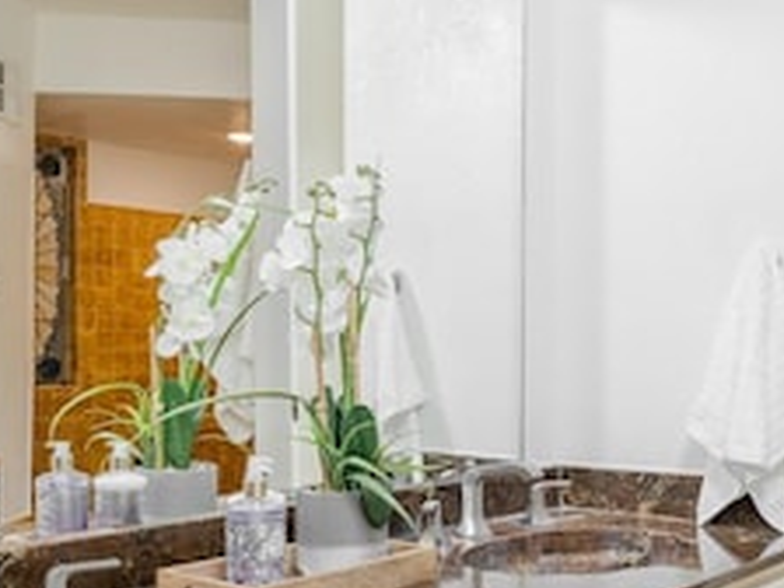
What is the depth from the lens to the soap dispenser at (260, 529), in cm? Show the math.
Edge pixels: (256, 455), (256, 587)
Physical size across the line of sight ≈ 16.9 cm
Size in pixels = 587 - 455 = 132 px
Focal length ≈ 1030 px
Depth = focal length · physical size / size in pixels = 1030 · 16.9 / 132 = 131.9 cm
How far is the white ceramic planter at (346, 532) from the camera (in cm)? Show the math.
Edge pixels: (293, 532), (388, 532)
Physical size across the line of sight ≈ 14.8 cm
Size in pixels = 388 - 293 = 95 px
Depth = focal length · physical size / size in pixels = 1030 · 14.8 / 95 = 160.5 cm
